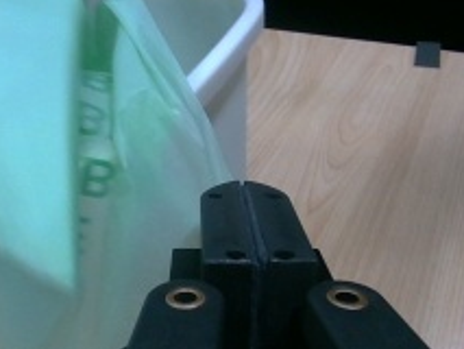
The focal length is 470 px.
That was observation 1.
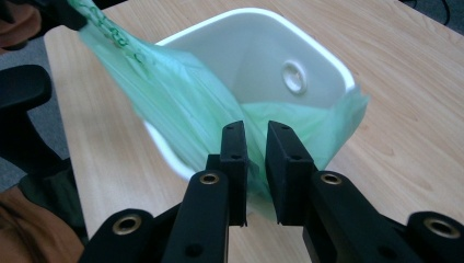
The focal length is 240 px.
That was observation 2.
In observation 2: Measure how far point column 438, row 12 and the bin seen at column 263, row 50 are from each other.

About 169.7 centimeters, straight-line.

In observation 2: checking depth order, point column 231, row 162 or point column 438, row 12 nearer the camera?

Should be point column 231, row 162.

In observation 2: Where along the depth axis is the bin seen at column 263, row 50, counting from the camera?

20.7 centimeters from the camera.

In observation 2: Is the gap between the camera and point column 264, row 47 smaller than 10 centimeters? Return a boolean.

False

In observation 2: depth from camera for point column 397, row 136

About 29.5 centimeters.

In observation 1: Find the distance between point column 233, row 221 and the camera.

9.3 centimeters from the camera.

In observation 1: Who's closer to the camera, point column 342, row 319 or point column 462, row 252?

Point column 342, row 319 is in front.

